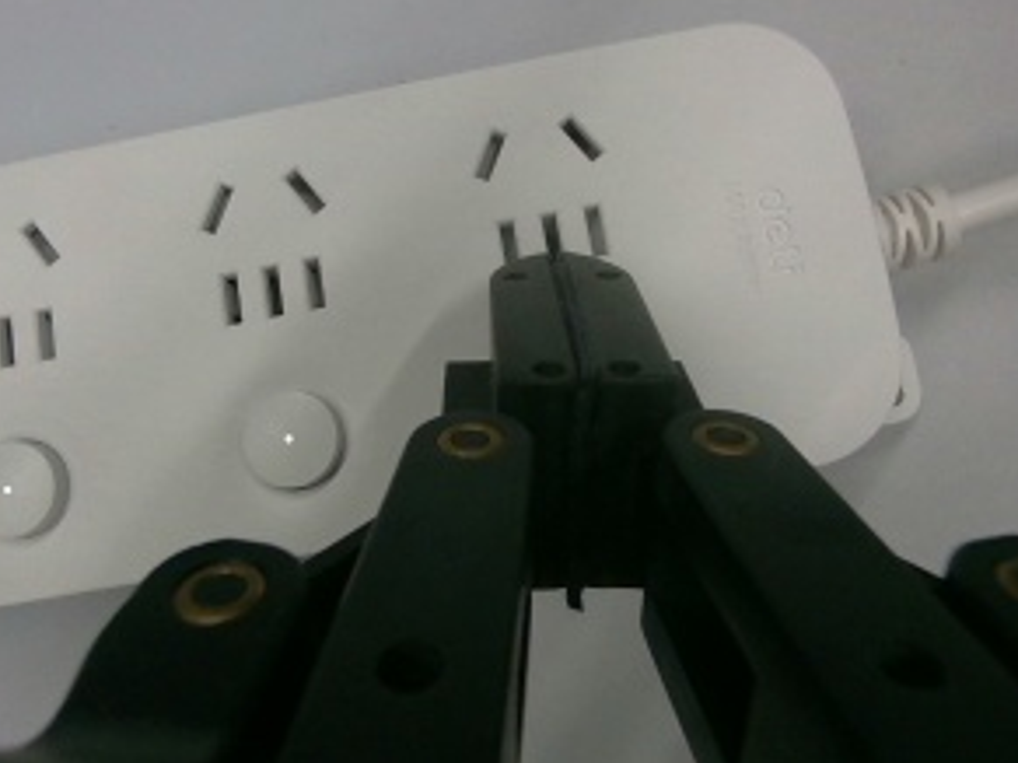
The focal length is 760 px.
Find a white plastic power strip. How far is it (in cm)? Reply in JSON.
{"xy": [110, 344], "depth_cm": 11.4}
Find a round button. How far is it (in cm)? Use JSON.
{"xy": [295, 432], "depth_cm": 10.9}
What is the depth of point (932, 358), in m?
0.135
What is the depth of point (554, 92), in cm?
11.4
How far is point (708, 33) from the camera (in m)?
0.113
